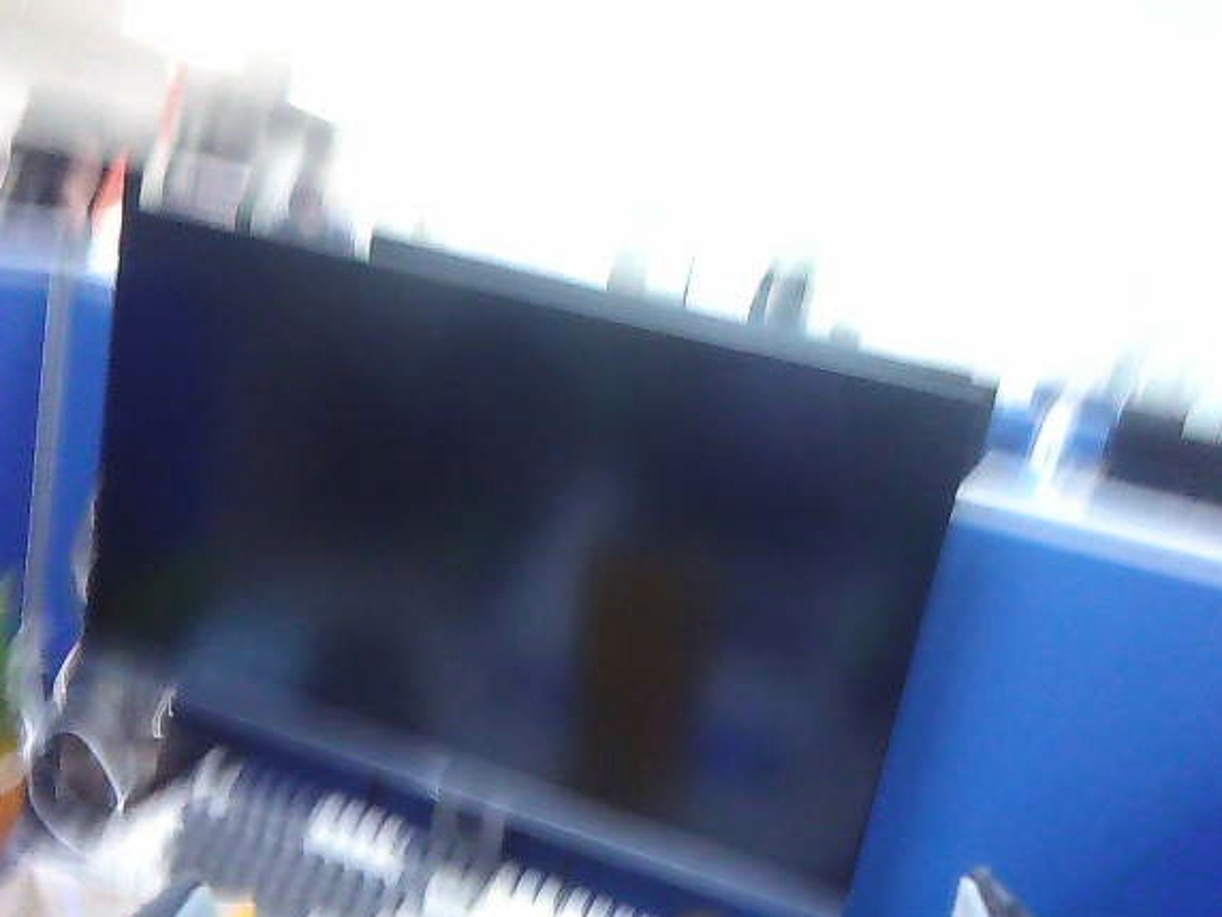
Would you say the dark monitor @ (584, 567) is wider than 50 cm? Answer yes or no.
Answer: no
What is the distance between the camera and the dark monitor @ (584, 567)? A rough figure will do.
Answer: Close to 65 cm.
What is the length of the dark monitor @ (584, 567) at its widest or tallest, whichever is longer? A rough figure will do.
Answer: Roughly 60 cm at its longest.
